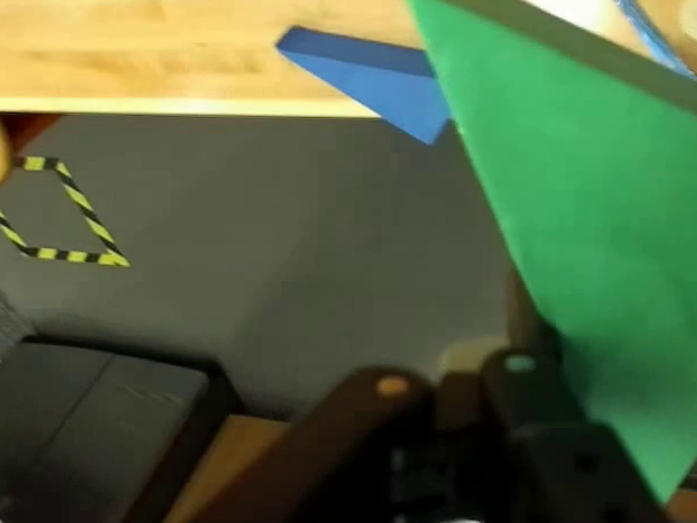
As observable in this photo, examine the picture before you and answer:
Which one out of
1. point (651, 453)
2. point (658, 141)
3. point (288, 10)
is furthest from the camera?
point (288, 10)

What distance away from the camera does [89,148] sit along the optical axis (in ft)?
7.200

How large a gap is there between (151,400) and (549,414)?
2.734 metres

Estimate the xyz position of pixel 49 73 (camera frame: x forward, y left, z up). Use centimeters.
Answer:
(84.5, 27.6, 17.8)

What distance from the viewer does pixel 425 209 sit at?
188.2 cm

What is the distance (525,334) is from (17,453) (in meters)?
2.889

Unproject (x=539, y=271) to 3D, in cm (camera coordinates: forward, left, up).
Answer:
(13.4, -3.1, -0.2)

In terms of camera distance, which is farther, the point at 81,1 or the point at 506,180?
the point at 81,1

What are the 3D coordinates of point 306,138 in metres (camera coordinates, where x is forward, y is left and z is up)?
(1.873, 0.087, 0.271)

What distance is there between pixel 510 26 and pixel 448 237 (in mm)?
1808

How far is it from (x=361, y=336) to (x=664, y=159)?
2.197 m

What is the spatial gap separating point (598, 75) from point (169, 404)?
2.698 metres

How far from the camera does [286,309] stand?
7.723 feet

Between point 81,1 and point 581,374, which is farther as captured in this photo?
point 81,1

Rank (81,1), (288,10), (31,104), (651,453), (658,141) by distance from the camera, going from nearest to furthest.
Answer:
(658,141), (651,453), (288,10), (81,1), (31,104)

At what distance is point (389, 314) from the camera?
219.8 centimetres

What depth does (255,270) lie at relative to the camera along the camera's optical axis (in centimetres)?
228.3

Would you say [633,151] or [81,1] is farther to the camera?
[81,1]

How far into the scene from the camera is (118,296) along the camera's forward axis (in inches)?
103.73

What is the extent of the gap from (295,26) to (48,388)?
2482 millimetres

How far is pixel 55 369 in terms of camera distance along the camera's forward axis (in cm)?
296.8

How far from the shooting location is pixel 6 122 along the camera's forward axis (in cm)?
136.4

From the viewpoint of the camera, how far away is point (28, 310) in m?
2.900
